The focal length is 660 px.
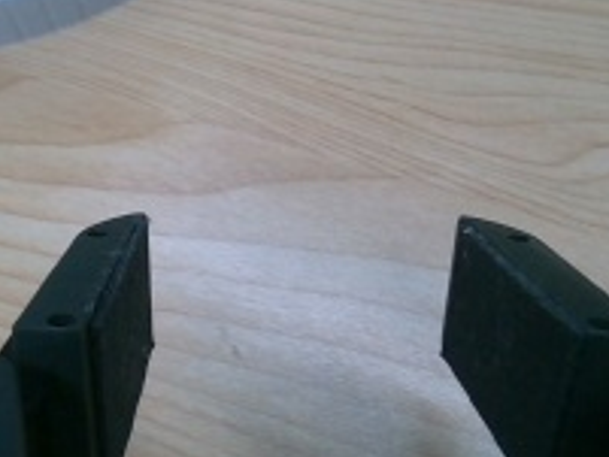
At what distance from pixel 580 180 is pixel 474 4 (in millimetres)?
64

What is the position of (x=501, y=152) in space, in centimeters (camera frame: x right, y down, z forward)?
(4.5, -1.7, 15.7)

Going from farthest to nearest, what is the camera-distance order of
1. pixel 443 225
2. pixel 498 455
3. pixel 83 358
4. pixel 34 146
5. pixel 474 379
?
1. pixel 34 146
2. pixel 443 225
3. pixel 498 455
4. pixel 474 379
5. pixel 83 358

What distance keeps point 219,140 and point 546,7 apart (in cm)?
9.6

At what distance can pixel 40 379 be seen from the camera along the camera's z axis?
0.229 feet

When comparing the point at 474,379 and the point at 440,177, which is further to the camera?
the point at 440,177

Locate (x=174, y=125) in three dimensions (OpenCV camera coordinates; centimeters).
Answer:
(-3.4, -2.7, 17.0)

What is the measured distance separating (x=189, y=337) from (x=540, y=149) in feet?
0.30

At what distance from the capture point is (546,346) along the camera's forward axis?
7.8cm

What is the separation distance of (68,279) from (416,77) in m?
0.12

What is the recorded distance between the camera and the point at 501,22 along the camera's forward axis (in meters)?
0.18

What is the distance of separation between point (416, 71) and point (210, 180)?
6.1cm

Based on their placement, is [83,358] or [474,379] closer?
[83,358]

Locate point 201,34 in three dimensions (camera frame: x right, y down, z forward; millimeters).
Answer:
(-30, -56, 190)

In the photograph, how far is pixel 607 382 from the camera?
2.92 inches

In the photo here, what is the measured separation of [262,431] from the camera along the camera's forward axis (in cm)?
12.3

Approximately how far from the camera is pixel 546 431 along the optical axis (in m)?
0.08

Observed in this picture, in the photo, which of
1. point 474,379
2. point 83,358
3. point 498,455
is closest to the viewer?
point 83,358

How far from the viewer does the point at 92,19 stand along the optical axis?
0.651ft

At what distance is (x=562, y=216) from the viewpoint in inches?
5.77

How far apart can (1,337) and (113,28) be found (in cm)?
10.2

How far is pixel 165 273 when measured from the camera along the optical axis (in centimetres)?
14.5

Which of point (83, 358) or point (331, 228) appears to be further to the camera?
point (331, 228)
